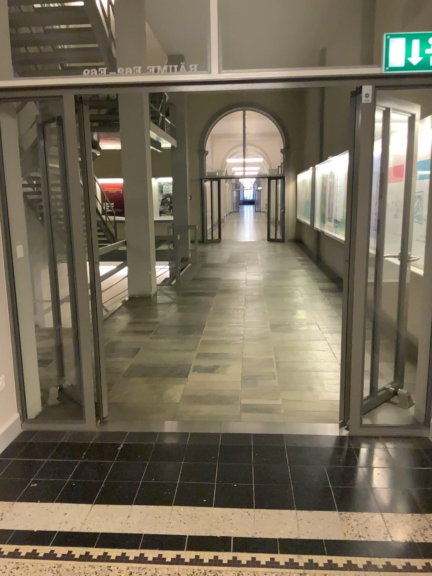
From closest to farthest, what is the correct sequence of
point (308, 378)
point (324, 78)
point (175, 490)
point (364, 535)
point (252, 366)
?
point (364, 535)
point (175, 490)
point (324, 78)
point (308, 378)
point (252, 366)

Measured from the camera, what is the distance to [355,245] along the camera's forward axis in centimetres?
287

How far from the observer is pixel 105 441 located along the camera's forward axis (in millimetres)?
3016

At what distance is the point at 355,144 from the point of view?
2.76m

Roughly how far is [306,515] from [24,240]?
2.40 metres

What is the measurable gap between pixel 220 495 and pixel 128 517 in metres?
0.47

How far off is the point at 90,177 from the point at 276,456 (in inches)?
81.1

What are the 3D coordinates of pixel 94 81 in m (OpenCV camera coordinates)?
(-0.70, -1.16, 2.78)

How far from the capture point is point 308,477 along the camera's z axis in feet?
8.45

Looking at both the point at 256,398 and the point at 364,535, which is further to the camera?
the point at 256,398

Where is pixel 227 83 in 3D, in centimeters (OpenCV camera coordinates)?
(7, -113, 273)

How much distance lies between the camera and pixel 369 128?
2.75 metres

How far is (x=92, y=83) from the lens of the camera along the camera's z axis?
279cm

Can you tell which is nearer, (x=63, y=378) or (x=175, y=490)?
(x=175, y=490)

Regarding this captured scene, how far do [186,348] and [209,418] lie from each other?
1531mm

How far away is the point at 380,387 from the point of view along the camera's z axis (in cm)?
362

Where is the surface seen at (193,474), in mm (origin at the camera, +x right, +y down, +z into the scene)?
(-119, 1061, 2631)

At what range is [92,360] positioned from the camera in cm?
311

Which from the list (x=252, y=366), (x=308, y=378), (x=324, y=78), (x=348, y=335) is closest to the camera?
(x=324, y=78)

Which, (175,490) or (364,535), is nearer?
(364,535)

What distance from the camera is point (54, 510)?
2314 millimetres

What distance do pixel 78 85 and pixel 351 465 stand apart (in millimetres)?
2679

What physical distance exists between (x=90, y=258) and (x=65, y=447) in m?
1.18
